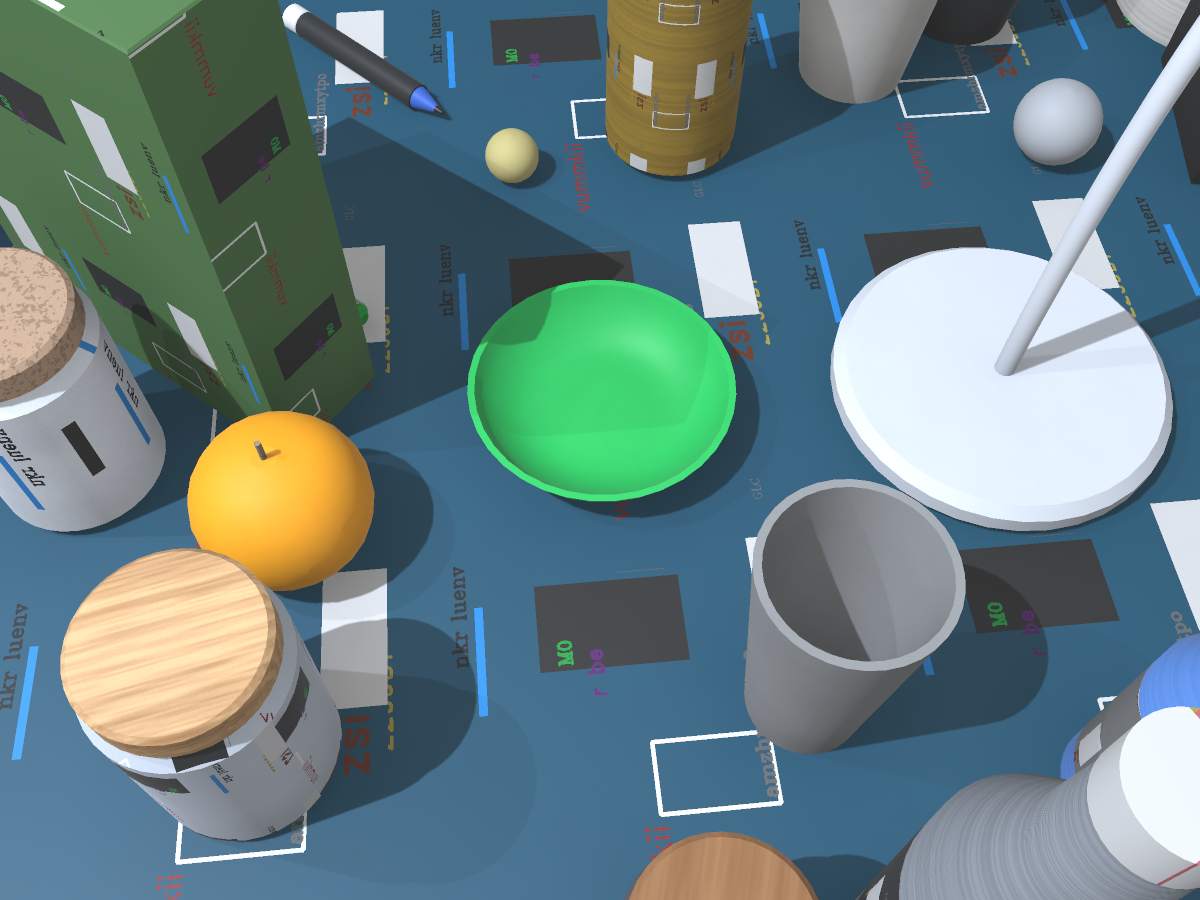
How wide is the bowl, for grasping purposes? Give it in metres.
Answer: 0.116 m
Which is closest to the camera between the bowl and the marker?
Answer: the bowl
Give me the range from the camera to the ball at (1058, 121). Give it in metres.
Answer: 0.590 m
